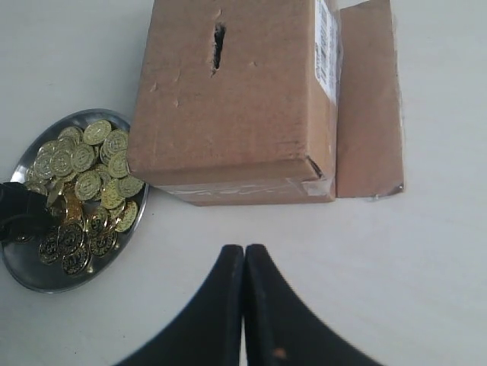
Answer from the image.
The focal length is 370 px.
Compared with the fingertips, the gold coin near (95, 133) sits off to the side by 6.5 in to the left.
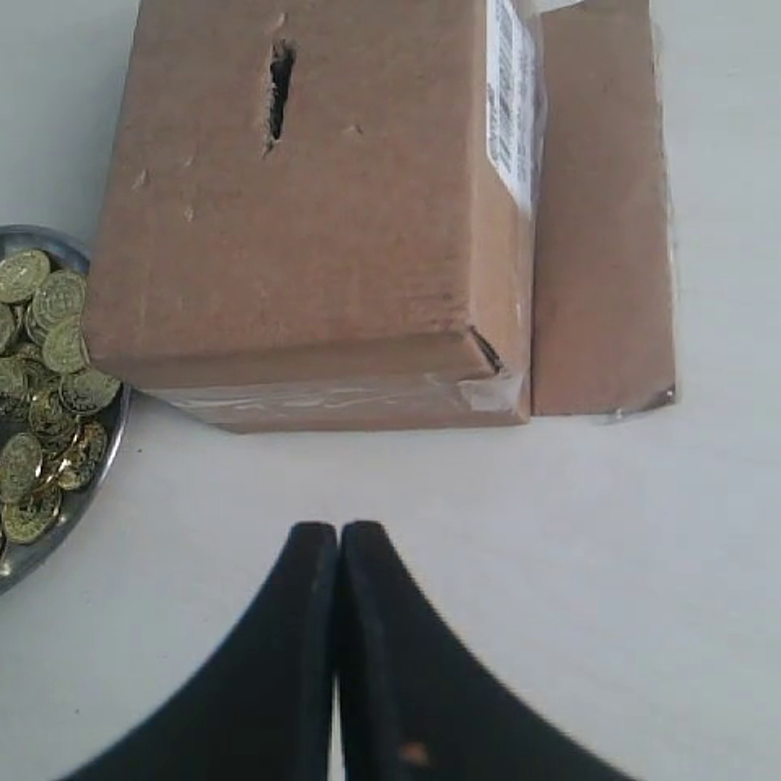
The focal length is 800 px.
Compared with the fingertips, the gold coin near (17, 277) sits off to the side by 6.5 in to the left.
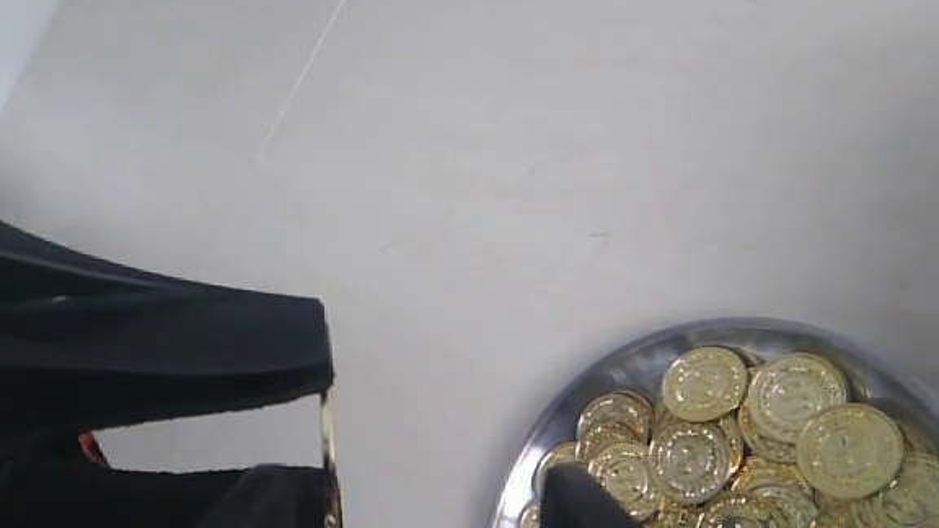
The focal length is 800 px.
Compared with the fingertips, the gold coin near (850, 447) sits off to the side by 6.1 in to the right.
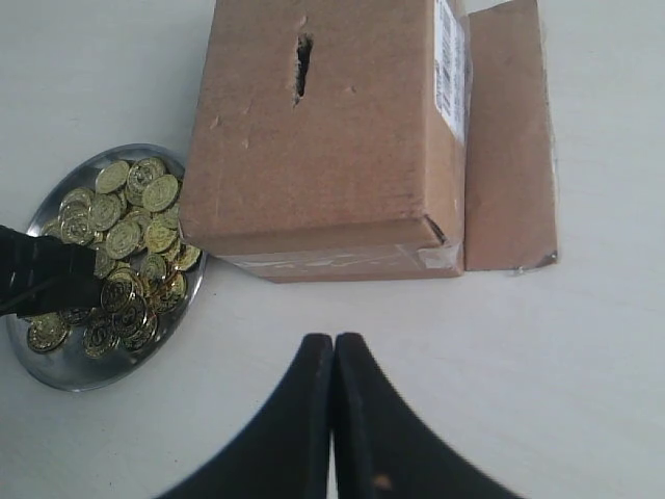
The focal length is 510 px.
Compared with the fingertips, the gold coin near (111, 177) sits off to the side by 7.3 in to the left.
